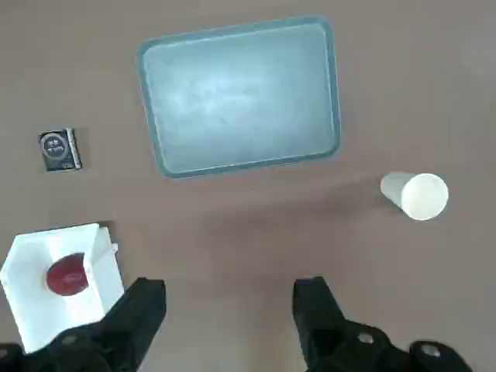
At its longest, the tray at x=241, y=98 measures roughly 14.1 in.
The physical width of the tray at x=241, y=98 comes out to 10.0 in.
The depth of the box at x=46, y=318 is 22.8 in.
